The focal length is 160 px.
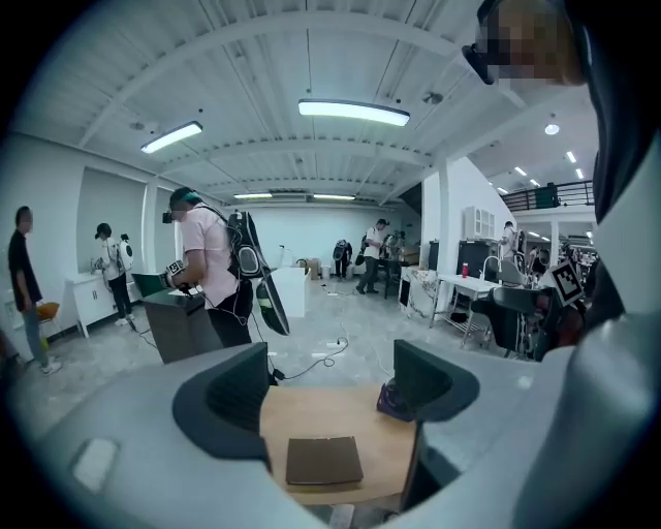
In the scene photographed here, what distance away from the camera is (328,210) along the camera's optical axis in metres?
4.87

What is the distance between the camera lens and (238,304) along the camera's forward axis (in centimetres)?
73.5

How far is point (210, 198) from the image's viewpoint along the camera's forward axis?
386.2 cm

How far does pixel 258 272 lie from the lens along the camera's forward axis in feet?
2.49

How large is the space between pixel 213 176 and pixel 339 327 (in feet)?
14.09

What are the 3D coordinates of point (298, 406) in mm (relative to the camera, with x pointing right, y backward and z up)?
(-143, -521, -595)

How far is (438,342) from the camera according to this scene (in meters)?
1.60

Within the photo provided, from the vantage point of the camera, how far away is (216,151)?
6.425ft

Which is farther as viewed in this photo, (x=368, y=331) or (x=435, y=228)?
(x=435, y=228)

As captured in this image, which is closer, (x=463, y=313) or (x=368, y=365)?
(x=368, y=365)

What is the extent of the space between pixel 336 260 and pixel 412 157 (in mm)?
3248

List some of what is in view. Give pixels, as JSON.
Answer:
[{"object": "book", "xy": [322, 462]}]

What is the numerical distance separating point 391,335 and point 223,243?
201.9 centimetres

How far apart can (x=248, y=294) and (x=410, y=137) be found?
2.86m

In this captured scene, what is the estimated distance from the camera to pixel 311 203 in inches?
180.47

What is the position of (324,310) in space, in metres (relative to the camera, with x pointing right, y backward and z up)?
(-0.130, -2.573, -0.739)

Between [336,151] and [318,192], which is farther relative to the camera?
[318,192]

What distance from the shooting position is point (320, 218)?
489.5 centimetres
